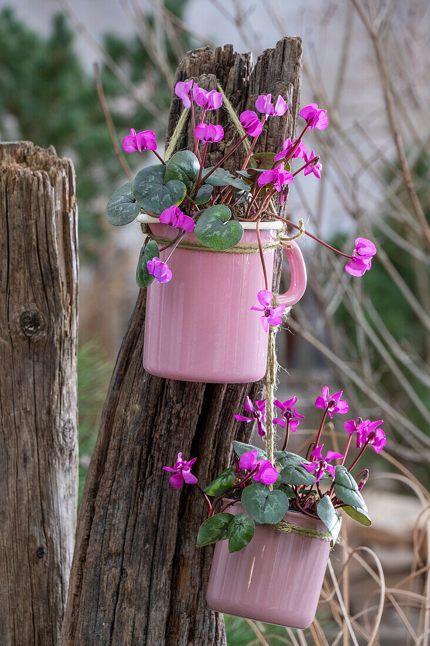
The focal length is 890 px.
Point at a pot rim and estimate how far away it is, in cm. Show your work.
Location: (245, 225)
Opposite edges: (135, 218), (282, 226)
Size in pixels = sqrt((282 - 135)^2 + (226 - 218)^2) = 147 px
Actual size ≈ 9.3 cm
Depth = focal length * actual size / size in pixels = 890 * 9.3 / 147 = 56.3 cm
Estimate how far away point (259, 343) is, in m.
0.582
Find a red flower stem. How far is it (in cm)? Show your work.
Location: (313, 237)
Opposite edges: (274, 214), (350, 259)
Size in pixels = sqrt((350 - 274)^2 + (259 - 214)^2) = 88 px
Actual size ≈ 5.7 cm
Depth = focal length * actual size / size in pixels = 890 * 5.7 / 88 = 57.6 cm
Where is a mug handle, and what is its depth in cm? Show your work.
Location: (295, 276)
Opposite edges: (292, 304), (296, 243)
Size in pixels = sqrt((296 - 292)^2 + (304 - 243)^2) = 61 px
Actual size ≈ 4.2 cm
Depth = focal length * actual size / size in pixels = 890 * 4.2 / 61 = 61.3 cm
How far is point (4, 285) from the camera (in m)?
0.690
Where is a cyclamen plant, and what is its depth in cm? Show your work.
Location: (220, 187)
Opposite edges: (110, 199), (319, 175)
Size in pixels = sqrt((319 - 110)^2 + (199 - 175)^2) = 210 px
Actual size ≈ 13.0 cm
Depth = focal length * actual size / size in pixels = 890 * 13.0 / 210 = 55.1 cm
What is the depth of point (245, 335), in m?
0.569
